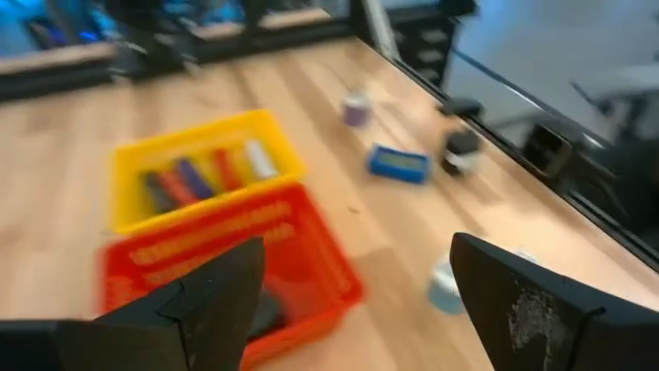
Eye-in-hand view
1. Does the camera see the spot at pixel (154, 227) from a shorter distance than the spot at pixel (42, 81)?
Yes.
2. the spot at pixel (467, 199) further from lens than the spot at pixel (342, 63)
No.
3. Say whether the spot at pixel (570, 183) is located less than 70 cm from the camera that shot this.
Yes.
4. What's the depth of the spot at pixel (308, 202) in this frame? Reply in plain English.
Seen from the camera, the spot at pixel (308, 202) lies at a depth of 26.1 cm.
5. Would you say the spot at pixel (383, 249) lies more than 63 cm from where the camera is?
No.
